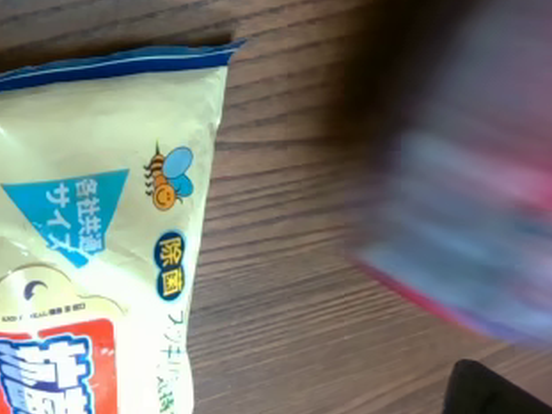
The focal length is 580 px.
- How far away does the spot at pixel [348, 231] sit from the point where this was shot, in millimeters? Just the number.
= 241
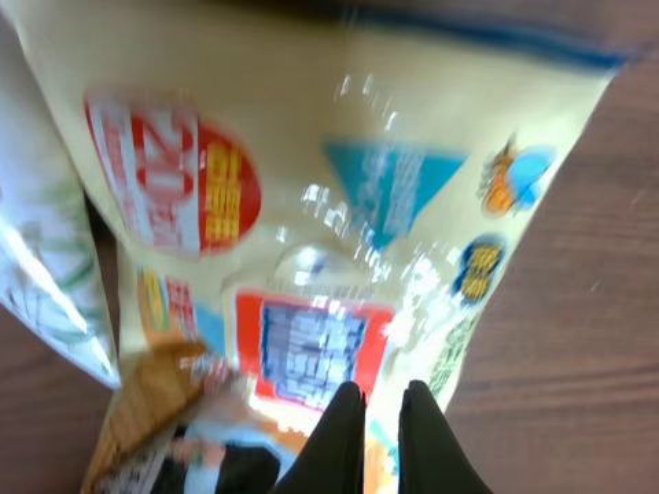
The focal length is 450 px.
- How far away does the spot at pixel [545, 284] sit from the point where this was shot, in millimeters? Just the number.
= 160
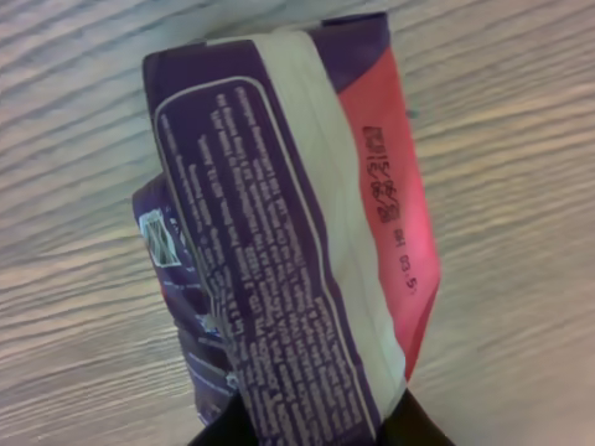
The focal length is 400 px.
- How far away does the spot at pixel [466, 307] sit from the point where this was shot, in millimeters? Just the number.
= 262
